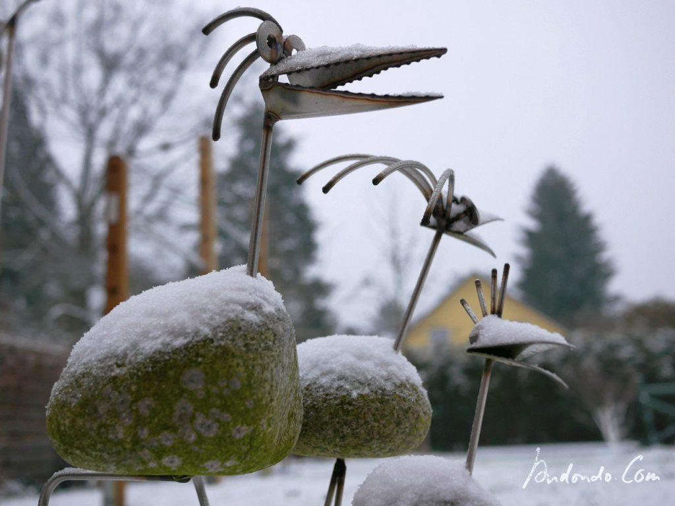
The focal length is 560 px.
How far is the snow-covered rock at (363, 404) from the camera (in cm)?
58.8
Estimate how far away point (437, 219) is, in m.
0.651
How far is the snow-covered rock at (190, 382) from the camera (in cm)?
42.0
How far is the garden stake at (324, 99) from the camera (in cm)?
46.4
